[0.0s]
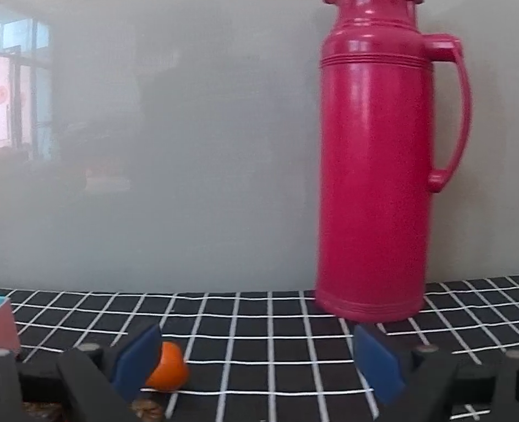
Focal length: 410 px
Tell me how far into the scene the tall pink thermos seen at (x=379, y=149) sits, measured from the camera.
409 millimetres
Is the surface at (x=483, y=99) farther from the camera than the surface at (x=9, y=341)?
yes
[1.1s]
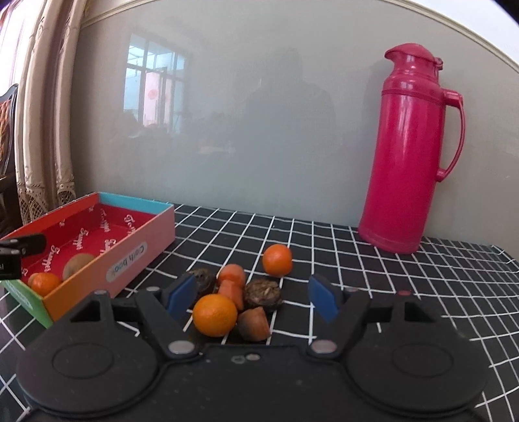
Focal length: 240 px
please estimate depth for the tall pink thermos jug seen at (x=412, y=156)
335 millimetres
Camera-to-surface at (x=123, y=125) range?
535 millimetres
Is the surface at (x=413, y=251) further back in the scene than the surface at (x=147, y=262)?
yes
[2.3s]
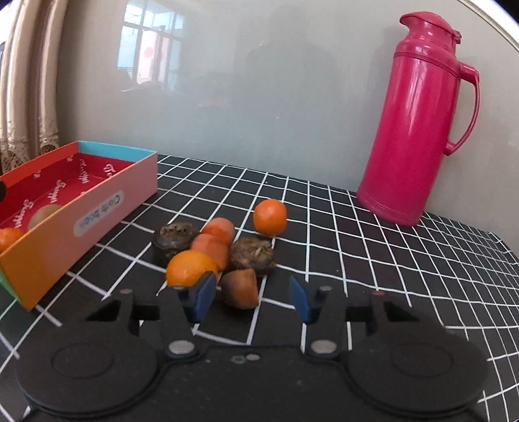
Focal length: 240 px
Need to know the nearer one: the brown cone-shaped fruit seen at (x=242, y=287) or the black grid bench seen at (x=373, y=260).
the brown cone-shaped fruit
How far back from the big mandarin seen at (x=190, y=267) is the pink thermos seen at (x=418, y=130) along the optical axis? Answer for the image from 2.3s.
129 millimetres
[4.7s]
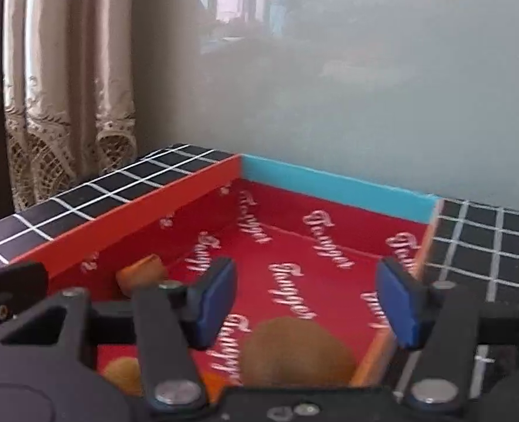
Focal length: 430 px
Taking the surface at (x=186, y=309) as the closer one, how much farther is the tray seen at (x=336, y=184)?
239 millimetres
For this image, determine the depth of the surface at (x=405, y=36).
449 millimetres
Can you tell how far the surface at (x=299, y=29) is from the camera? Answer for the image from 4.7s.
509 millimetres
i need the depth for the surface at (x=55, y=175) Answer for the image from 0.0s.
525 millimetres
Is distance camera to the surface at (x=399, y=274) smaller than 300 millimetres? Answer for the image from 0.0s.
no
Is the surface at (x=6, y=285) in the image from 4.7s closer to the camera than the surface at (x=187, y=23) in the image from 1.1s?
yes
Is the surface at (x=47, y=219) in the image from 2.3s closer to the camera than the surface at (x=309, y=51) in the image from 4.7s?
yes
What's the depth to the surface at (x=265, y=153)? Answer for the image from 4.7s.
596 millimetres
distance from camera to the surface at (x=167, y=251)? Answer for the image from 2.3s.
201 millimetres
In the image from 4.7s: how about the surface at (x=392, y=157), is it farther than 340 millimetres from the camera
yes
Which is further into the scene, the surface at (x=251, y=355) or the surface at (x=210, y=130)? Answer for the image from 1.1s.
the surface at (x=210, y=130)
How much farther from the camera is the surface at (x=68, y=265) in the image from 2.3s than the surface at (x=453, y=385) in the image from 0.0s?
95 millimetres
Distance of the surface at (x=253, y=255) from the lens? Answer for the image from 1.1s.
353 millimetres
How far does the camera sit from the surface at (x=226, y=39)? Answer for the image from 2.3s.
375 millimetres
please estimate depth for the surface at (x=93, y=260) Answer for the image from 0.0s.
546 millimetres
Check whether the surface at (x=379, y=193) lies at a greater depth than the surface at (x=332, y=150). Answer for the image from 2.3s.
no
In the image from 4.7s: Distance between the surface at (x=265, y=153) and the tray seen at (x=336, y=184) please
273 millimetres
